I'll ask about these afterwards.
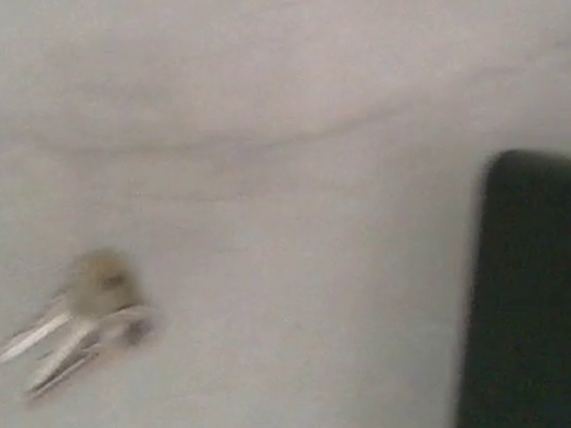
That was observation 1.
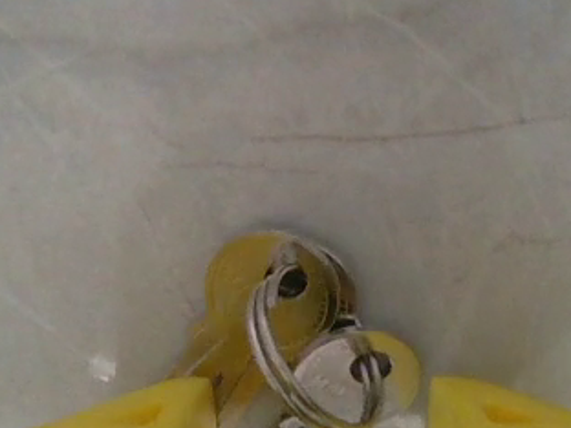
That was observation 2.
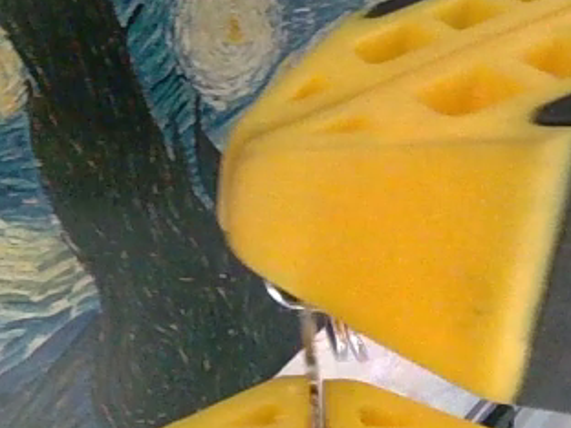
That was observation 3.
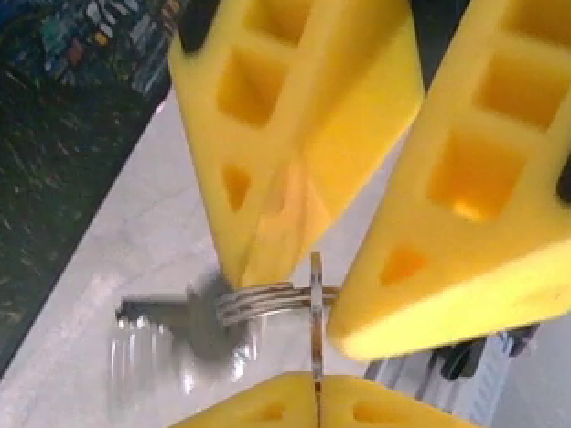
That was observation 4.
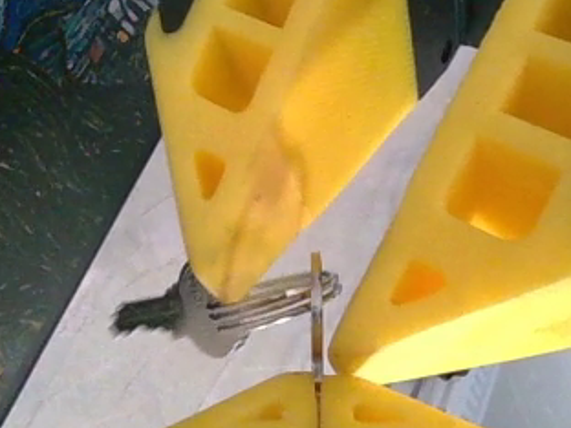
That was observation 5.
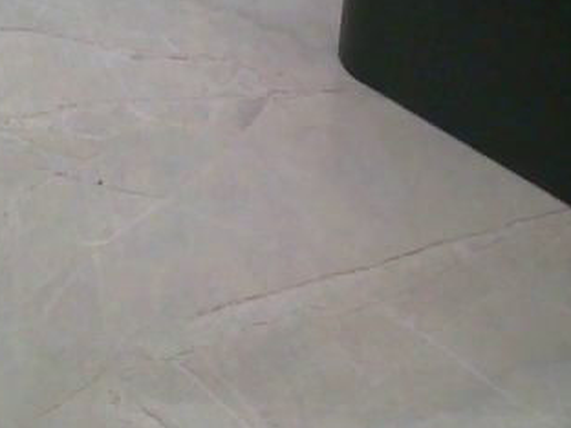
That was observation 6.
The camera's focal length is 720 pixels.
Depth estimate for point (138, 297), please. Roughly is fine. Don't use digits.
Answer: One hundred fifty-two millimetres
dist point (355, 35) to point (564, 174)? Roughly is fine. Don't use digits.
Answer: Fifty-eight millimetres
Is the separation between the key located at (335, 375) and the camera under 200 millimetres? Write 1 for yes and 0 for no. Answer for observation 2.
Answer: 1
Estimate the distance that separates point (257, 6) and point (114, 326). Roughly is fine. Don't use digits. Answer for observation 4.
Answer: Two hundred twenty-five millimetres
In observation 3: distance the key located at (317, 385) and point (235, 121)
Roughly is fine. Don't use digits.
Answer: Seventy-nine millimetres
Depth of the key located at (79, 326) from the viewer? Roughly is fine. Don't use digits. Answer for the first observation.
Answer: Two hundred two millimetres
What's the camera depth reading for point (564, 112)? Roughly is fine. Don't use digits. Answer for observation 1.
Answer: Two hundred twenty-two millimetres
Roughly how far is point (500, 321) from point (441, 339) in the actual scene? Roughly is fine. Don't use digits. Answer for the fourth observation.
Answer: Nine millimetres
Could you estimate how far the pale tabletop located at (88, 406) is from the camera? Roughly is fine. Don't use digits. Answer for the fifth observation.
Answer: Two hundred ninety millimetres
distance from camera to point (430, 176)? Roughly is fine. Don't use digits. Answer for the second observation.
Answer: Eighty-five millimetres
